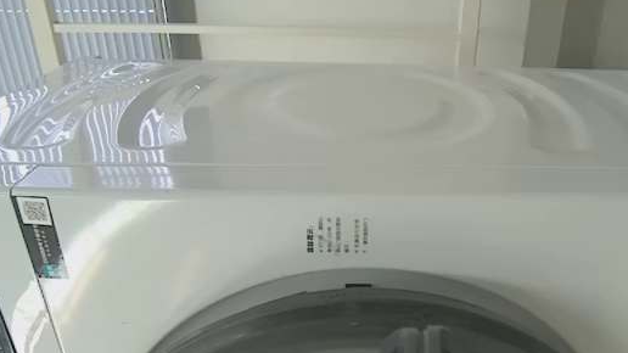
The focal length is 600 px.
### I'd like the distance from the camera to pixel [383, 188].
41.3 centimeters

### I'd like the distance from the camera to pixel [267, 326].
40.0 centimeters

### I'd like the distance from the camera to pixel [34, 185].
42.6 centimeters

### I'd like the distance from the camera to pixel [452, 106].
53.6 centimeters

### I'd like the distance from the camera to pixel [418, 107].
53.3 centimeters

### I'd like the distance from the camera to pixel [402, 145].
47.0 centimeters

